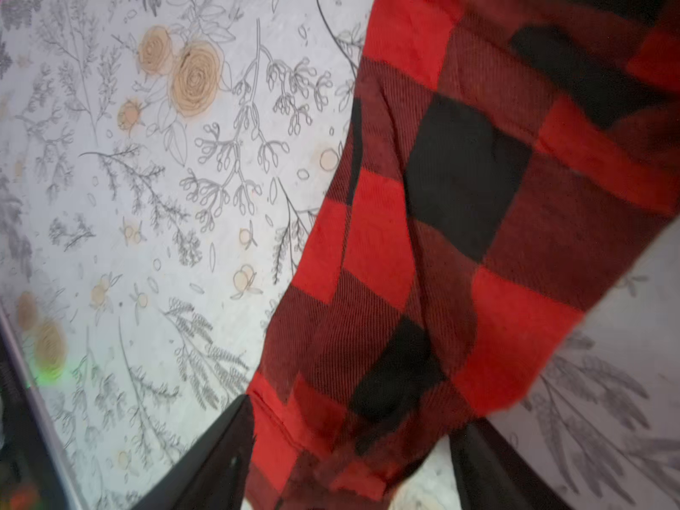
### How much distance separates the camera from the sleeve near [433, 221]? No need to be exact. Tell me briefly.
99 mm, roughly.

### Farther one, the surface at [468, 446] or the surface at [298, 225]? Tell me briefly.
The surface at [298, 225] is further.

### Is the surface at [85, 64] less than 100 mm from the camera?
nope

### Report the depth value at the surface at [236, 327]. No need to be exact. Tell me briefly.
144 mm or so.

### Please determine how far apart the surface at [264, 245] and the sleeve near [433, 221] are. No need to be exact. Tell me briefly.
They're about 79 mm apart.

